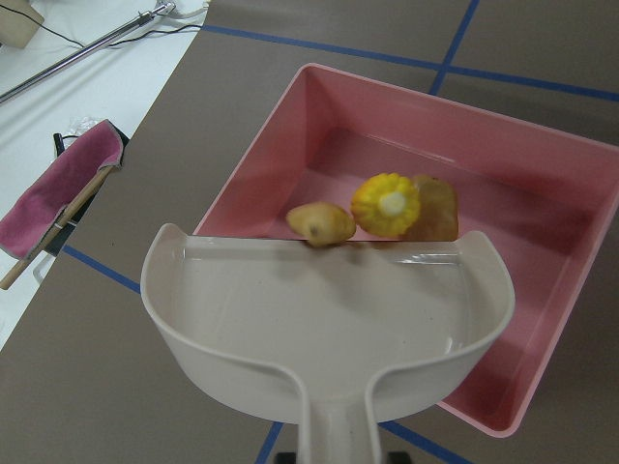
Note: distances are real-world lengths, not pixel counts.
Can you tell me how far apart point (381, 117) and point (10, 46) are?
1027mm

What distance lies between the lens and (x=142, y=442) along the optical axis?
1.609ft

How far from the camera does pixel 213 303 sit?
255 mm

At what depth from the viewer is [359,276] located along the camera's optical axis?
10.48 inches

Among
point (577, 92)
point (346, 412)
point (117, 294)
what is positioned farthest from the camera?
point (117, 294)

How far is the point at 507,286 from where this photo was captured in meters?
0.22

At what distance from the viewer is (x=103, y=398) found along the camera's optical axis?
1.720 ft

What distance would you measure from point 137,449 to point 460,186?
17.74 inches

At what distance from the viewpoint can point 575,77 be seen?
48.8cm

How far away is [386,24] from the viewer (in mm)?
599

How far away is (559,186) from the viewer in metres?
0.42

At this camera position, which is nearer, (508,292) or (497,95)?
(508,292)

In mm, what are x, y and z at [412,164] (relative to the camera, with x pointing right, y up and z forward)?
(115, 79, 506)

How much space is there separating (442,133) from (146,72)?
642mm

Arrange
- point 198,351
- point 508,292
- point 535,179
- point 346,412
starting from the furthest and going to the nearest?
1. point 535,179
2. point 508,292
3. point 198,351
4. point 346,412

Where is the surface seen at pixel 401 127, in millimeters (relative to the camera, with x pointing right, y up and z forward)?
(99, 116, 483)

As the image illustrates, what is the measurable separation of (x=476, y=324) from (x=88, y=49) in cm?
97.7

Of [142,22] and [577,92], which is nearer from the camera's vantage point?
[577,92]

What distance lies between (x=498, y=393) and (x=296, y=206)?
0.29m

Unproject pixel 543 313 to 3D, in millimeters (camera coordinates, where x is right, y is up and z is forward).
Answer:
(213, -72, 412)

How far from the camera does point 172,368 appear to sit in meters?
0.51

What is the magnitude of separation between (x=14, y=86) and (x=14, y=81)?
0.045 feet

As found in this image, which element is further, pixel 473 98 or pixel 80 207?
pixel 80 207
